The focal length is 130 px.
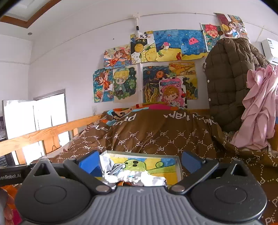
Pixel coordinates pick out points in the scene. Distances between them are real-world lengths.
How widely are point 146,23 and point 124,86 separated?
0.764 meters

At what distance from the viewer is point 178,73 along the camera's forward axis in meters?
1.131

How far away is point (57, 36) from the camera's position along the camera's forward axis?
142.3 cm

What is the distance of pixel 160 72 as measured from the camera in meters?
1.172

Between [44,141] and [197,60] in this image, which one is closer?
[44,141]

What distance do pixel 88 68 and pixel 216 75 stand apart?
1.330 m

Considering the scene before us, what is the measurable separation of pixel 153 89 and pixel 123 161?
0.826 m

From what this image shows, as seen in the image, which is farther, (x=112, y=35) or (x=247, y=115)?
(x=112, y=35)

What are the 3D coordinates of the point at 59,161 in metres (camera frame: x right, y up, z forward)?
(-0.342, -0.173, 0.449)

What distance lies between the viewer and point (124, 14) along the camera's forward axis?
3.737 ft

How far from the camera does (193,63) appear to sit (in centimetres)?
108.0

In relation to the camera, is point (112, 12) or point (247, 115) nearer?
point (247, 115)

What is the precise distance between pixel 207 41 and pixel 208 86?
1.958 ft

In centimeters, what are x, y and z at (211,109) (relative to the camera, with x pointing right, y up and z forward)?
(51.2, 8.2, 82.8)

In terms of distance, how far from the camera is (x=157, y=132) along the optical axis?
713 mm

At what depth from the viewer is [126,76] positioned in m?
1.258

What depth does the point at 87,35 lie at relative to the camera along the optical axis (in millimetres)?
1295
